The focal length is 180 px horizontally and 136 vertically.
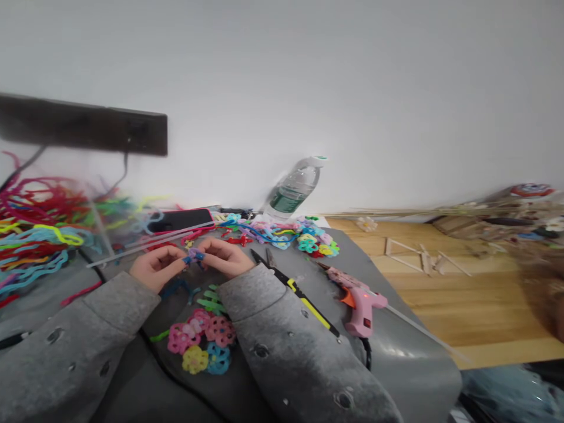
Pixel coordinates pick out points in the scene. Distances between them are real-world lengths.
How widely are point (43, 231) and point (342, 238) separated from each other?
61.1cm

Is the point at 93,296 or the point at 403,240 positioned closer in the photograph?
the point at 93,296

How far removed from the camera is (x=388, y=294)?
0.446 metres

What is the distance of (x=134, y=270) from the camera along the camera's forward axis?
0.187 metres

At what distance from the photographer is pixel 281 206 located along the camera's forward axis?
1.454 ft

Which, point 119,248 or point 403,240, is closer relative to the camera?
point 119,248

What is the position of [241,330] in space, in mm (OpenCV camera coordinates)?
(-48, 193, 221)

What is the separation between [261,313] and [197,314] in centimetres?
9.0

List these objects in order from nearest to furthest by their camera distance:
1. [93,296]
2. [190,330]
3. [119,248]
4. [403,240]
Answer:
[93,296], [190,330], [119,248], [403,240]

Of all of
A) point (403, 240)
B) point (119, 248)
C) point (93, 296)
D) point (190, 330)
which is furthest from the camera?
point (403, 240)

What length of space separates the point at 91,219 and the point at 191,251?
0.210 metres

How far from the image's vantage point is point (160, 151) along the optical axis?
266mm

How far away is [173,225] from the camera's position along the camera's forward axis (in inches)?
19.98

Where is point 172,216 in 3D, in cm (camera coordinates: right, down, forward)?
(-33.3, 2.0, 50.1)

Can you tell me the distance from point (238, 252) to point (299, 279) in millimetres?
160

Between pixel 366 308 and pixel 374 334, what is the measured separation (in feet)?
0.229

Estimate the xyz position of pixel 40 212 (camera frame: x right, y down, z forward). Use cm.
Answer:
(-36.9, 0.1, 17.5)

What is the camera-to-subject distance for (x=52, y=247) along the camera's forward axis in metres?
0.169

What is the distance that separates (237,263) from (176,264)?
0.278 ft

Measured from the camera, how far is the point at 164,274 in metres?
0.198

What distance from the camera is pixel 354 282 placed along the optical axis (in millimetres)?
395

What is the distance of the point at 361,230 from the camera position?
63.6cm
